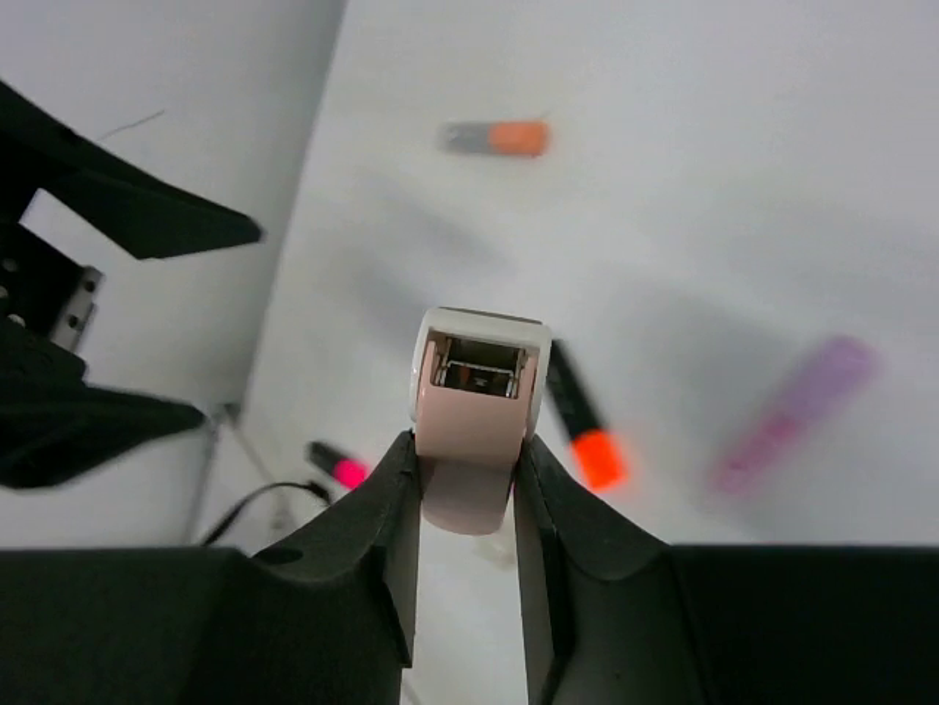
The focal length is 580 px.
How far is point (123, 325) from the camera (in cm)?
72.0
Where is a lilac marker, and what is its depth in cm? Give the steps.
Pixel: (839, 367)
Opposite edges: (720, 487), (863, 344)
Size in the image = √((863 − 720)² + (487 − 344)²) = 202 px
Real size ≈ 10.1 cm
Depth = focal length × real size / size in the image = 580 × 10.1 / 202 = 29.0 cm
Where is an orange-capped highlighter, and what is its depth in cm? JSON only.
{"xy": [467, 138], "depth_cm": 47.8}
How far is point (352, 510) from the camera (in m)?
0.09
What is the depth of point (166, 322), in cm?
75.1
